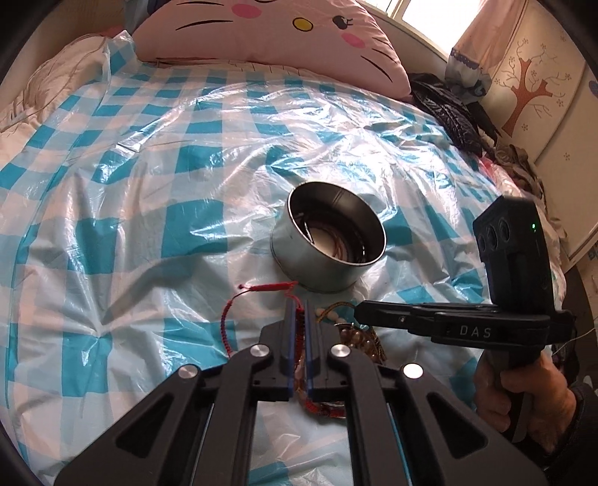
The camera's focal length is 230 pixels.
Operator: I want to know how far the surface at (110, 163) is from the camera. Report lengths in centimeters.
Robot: 19.0 centimeters.
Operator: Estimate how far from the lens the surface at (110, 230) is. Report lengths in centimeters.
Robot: 15.9 centimeters.
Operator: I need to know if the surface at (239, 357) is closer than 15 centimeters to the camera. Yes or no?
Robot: Yes.
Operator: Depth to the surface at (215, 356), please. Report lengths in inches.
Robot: 5.4 inches.
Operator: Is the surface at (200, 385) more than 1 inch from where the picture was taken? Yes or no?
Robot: Yes.
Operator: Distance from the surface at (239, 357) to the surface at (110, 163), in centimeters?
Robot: 27.5 centimeters.
